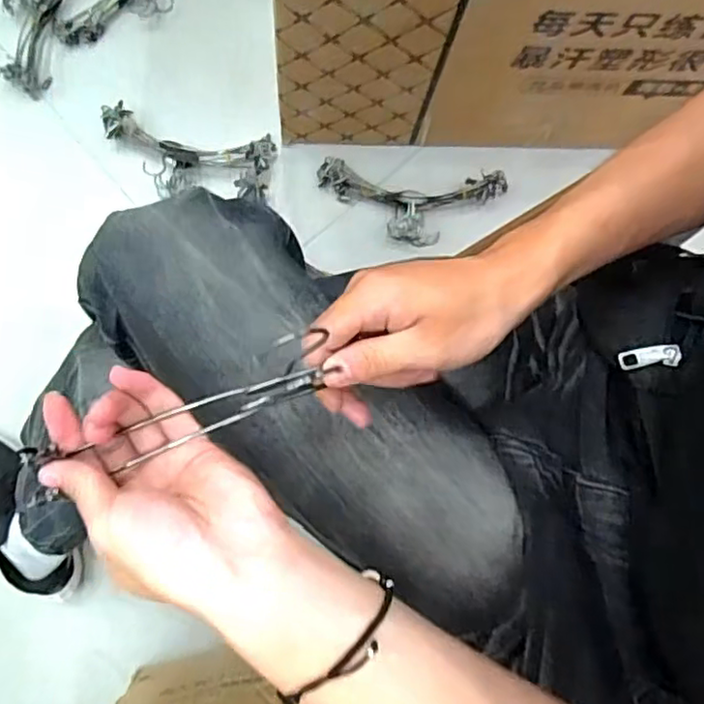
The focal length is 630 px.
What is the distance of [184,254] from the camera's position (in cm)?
43.4

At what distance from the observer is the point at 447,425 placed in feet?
1.471

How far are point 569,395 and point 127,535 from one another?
32.8cm

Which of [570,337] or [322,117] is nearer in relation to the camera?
[570,337]

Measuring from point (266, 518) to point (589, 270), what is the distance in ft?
0.802

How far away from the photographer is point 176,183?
3.235ft

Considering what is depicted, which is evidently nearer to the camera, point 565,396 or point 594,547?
point 594,547

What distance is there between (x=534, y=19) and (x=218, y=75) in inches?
22.60

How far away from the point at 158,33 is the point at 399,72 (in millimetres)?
472

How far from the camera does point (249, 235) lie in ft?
1.487

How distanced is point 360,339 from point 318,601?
0.141 meters

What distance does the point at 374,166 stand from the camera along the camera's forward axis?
105.8cm

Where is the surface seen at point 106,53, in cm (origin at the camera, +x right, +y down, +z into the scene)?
(-41.7, -50.8, 101.9)

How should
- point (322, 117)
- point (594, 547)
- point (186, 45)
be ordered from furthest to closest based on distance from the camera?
point (186, 45), point (322, 117), point (594, 547)

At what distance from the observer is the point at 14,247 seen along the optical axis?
1099mm

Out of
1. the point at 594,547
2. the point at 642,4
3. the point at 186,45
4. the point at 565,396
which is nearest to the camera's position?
the point at 594,547

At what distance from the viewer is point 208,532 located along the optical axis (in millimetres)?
284

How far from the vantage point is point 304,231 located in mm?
1029

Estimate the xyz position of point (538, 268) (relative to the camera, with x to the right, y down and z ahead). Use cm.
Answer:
(10.7, -4.9, 37.1)

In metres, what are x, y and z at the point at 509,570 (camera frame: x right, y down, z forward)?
(0.100, 0.139, 0.425)

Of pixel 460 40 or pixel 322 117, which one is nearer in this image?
pixel 460 40

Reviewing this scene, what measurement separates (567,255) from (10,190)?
1066 mm

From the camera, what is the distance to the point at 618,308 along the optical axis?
47.2 cm
